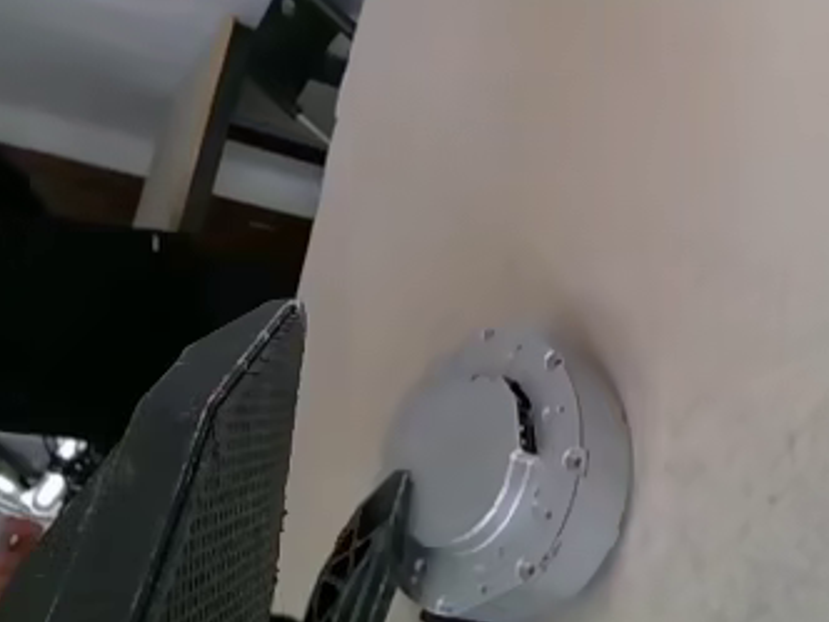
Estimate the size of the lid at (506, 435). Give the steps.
True size ≈ 9.3 cm
Edges: (496, 332), (526, 620)
Size in pixels = √((526 - 496)² + (620 - 332)²) = 290 px
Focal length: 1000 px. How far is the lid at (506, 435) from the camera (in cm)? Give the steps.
Depth = focal length × true size / size in pixels = 1000 × 9.3 / 290 = 32.1 cm
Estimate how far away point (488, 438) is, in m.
0.30
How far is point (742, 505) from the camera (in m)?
0.25
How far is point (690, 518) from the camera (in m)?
0.27
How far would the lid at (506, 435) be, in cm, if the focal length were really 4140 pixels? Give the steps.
Depth = focal length × true size / size in pixels = 4140 × 9.3 / 290 = 132.8 cm
